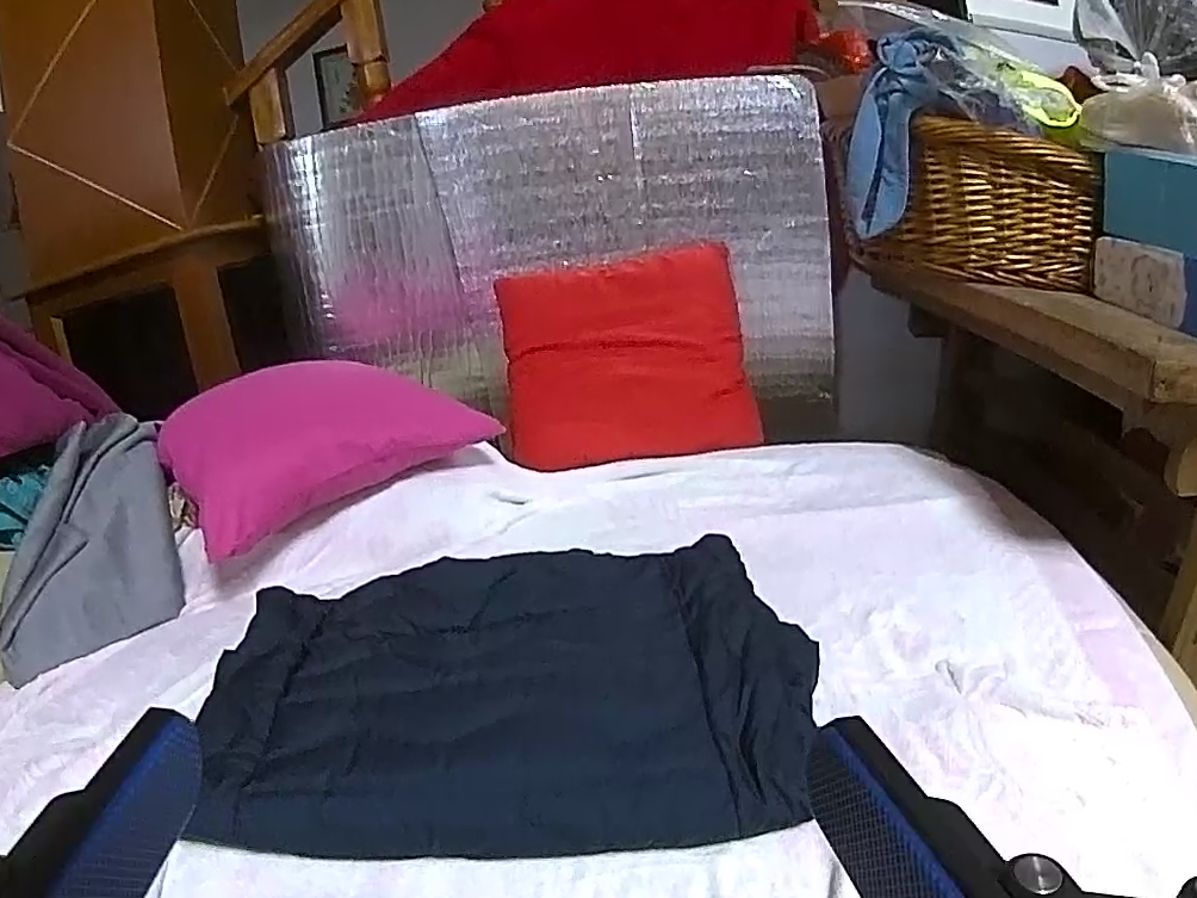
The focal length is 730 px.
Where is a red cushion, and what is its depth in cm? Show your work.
Position in the image: (630, 364)
Opposite edges: (507, 378), (743, 342)
Size in the image = sqrt((743 - 507)^2 + (378 - 342)^2) = 239 px
True size ≈ 39.4 cm
Distance = focal length * true size / size in the image = 730 * 39.4 / 239 = 120.3 cm
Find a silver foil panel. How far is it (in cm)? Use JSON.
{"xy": [606, 185], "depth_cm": 116.6}
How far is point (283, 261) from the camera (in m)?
1.283
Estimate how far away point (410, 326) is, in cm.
131.8
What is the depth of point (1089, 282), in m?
0.671
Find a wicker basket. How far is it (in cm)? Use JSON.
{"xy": [975, 209], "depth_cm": 71.3}
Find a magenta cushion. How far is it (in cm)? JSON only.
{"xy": [308, 435], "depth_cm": 86.0}
